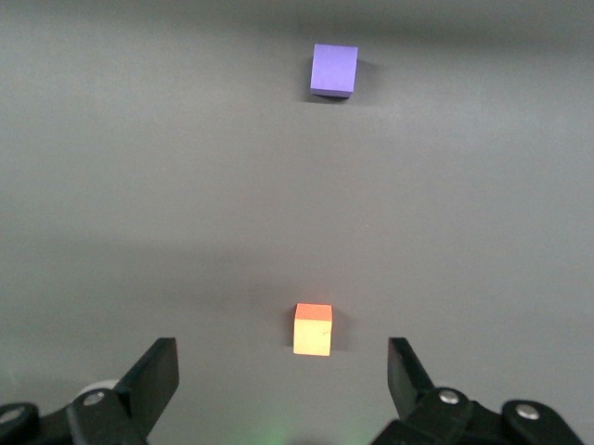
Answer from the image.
Viewed upside down, would the purple block at <335, 62> look lower in the photo than the orange block at <312, 333>?
yes
Treating the picture as a map oriented with north at the top, which is further south: the purple block at <335, 62> or the orange block at <312, 333>?
the orange block
